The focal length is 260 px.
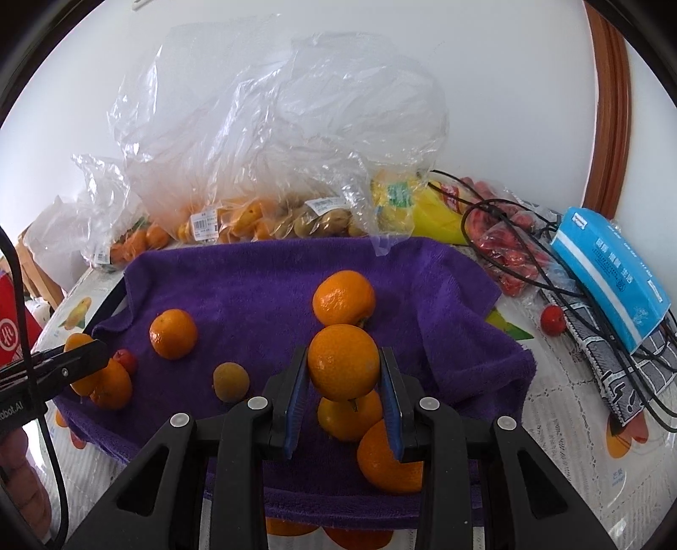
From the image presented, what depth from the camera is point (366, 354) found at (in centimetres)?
10.1

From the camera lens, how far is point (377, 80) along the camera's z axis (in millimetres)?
131

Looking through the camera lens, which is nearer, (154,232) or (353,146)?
(353,146)

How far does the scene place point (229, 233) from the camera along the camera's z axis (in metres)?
0.29

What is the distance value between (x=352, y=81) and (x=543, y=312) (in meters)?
0.24

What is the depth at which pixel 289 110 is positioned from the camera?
17.6cm

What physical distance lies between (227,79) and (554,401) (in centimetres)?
36.1

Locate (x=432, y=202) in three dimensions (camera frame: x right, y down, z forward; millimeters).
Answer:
(98, -94, 266)

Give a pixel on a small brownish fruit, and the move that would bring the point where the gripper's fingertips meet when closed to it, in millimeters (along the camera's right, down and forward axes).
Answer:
(231, 382), offset (-70, 21, 12)

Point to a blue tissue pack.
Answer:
(609, 258)

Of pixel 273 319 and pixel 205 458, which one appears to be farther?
pixel 273 319

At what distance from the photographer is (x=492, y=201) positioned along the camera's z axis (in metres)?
0.26

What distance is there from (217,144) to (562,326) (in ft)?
1.19

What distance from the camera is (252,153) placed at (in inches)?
8.73

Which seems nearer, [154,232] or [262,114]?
[262,114]

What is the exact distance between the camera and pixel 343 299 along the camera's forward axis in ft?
0.56

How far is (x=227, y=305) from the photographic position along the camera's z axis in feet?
0.71

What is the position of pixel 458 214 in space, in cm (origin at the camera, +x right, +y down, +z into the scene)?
(12.9, -8.2, 26.6)
